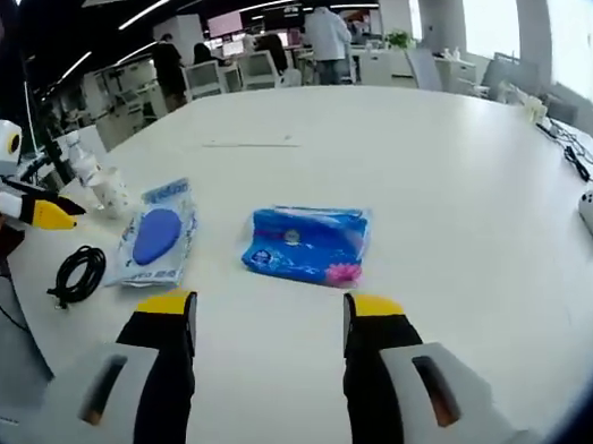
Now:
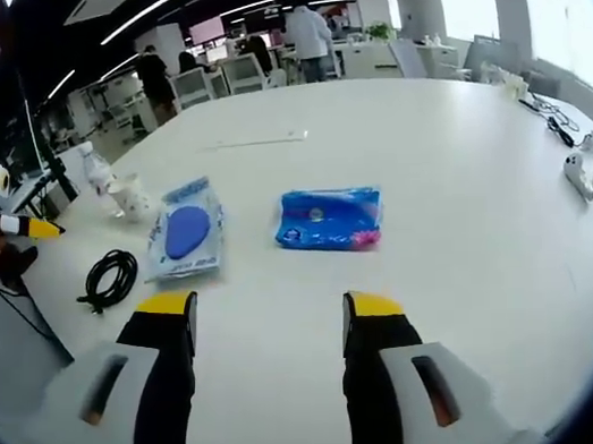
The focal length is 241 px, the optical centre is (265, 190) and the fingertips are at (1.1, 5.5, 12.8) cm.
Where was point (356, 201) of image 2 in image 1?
[339, 227]
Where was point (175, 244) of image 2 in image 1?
[142, 248]
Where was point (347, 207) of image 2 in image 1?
[328, 233]
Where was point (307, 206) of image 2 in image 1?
[283, 227]
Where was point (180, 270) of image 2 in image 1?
[139, 279]
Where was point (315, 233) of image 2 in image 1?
[287, 259]
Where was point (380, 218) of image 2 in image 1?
[364, 251]
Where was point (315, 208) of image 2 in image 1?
[292, 230]
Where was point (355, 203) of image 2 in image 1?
[338, 229]
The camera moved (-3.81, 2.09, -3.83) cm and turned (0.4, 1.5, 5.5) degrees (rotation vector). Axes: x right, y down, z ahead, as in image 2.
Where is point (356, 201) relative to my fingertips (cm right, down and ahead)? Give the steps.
Match in image 1: (339, 227)
Lens distortion: too large to triangulate
Depth ≈ 29.1 cm
Right of the camera ≈ 11.6 cm
Down from the camera ≈ 1.3 cm
From the fingertips = (right, down, depth) − fingertips = (11.6, 1.3, 29.1) − (1.1, 5.5, 12.8) = (10.5, -4.2, 16.3) cm
Between the fingers? no
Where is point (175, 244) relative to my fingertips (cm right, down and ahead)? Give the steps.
Match in image 1: (142, 248)
Lens distortion: too large to triangulate
Depth ≈ 33.5 cm
Right of the camera ≈ -13.5 cm
Down from the camera ≈ 8.0 cm
From the fingertips = (right, down, depth) − fingertips = (-13.5, 8.0, 33.5) − (1.1, 5.5, 12.8) = (-14.6, 2.5, 20.7) cm
Between the fingers? no
